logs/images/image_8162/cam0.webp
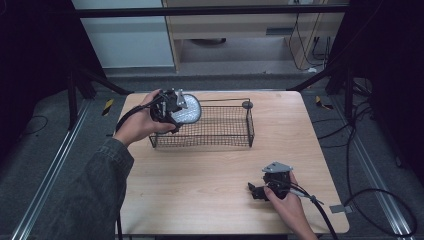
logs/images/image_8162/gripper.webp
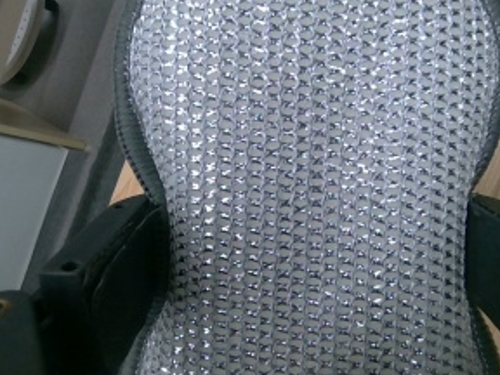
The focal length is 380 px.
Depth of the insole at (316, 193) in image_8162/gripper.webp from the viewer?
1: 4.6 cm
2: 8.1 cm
2
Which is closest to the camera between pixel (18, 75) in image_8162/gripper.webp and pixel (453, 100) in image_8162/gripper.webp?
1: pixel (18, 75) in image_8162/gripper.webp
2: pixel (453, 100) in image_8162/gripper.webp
2
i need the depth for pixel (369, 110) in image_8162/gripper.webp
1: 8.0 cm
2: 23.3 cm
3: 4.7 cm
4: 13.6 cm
1
